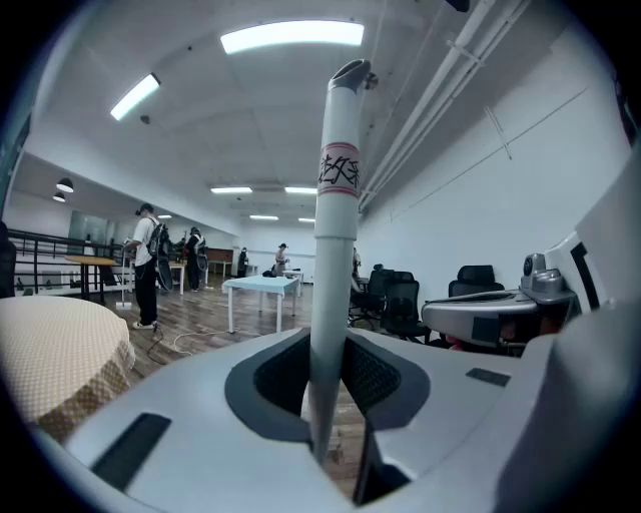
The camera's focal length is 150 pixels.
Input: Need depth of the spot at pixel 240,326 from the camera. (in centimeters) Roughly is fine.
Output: 206
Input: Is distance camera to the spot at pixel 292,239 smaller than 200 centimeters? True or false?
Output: False
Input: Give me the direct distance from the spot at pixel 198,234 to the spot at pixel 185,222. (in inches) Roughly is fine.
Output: 72
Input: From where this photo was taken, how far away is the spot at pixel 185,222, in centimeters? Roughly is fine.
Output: 444
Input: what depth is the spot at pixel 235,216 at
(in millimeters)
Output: 6106
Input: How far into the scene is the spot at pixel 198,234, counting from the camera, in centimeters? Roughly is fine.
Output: 363
